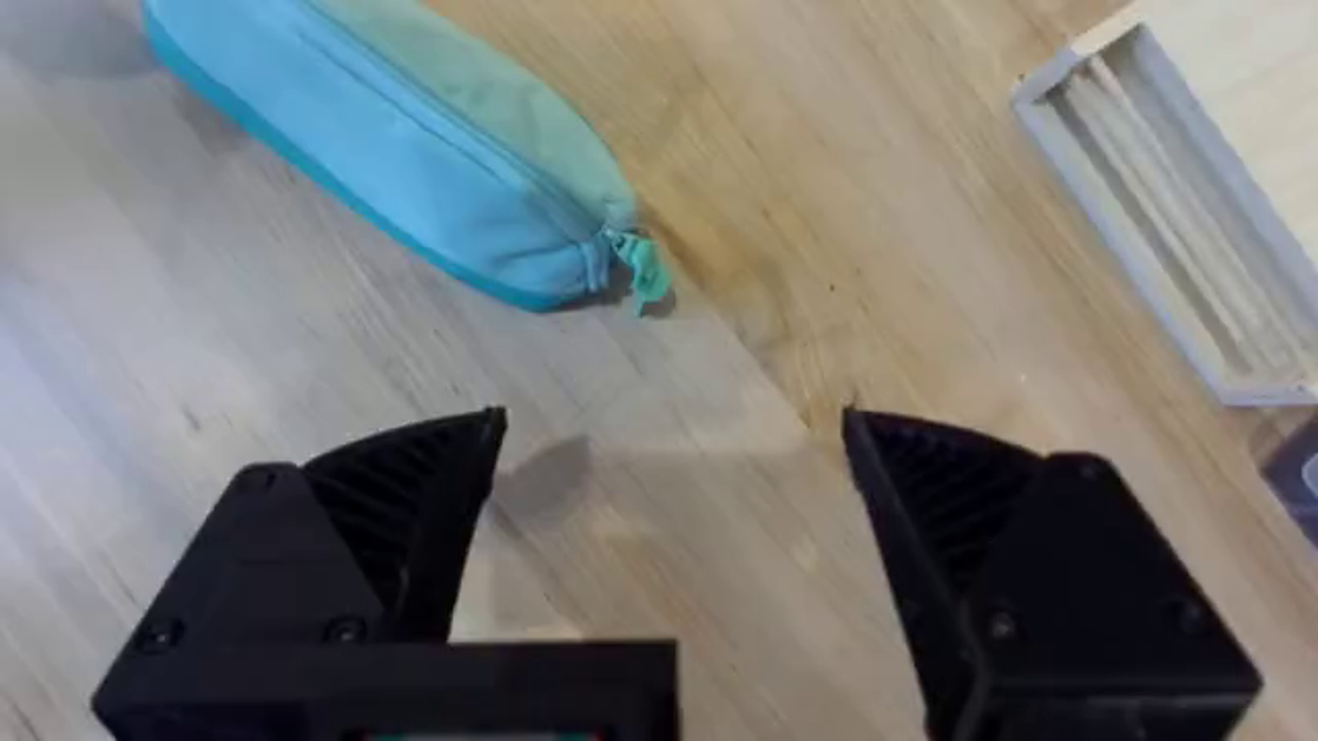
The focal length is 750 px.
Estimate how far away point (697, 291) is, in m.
0.35
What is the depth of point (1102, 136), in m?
0.35
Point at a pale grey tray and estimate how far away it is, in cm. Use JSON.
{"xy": [1185, 215], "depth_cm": 35.5}
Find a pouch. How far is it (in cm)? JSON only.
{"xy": [414, 145], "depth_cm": 25.6}
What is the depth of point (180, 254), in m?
0.33
